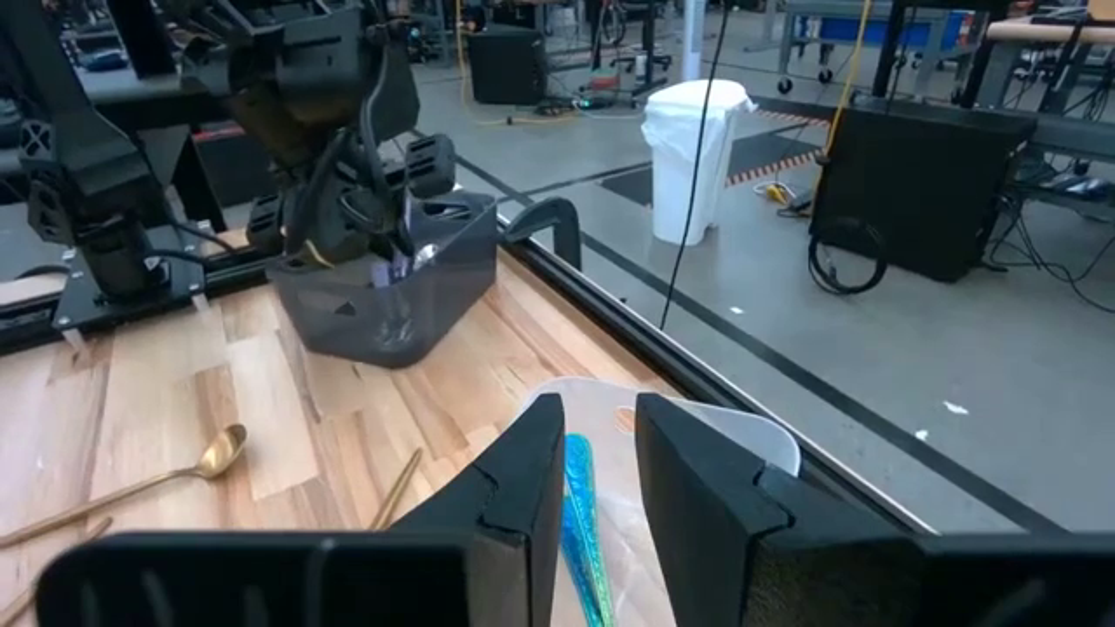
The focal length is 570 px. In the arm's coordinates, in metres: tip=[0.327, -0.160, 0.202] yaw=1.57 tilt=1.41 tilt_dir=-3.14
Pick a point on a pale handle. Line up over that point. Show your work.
Pale handle: at (79, 512)
Going straight down, the gripper lands: below the picture
Offset right in the picture ≈ -0.324 m
Offset up in the picture ≈ 0.162 m
Picture right, in the arm's axes = (cos(yaw), sin(yaw)) = (cos(1.57), sin(1.57)) = (0.001, 1.000)
Picture up, in the arm's axes = (-sin(yaw), cos(yaw)) = (-1.000, 0.001)
Move = offset right · picture right + offset up · picture up = -0.324 · (0.001, 1.000) + 0.162 · (-1.000, 0.001) = (-0.162, -0.324) m
New position = tip + move = (0.327, -0.160) + (-0.162, -0.324) = (0.165, -0.484) m
Distance to move = √((-0.162)² + (-0.324)²) = 0.362 m
Lined up to begin with (within 0.02 m)? 0.362 ≥ 0.02, so no
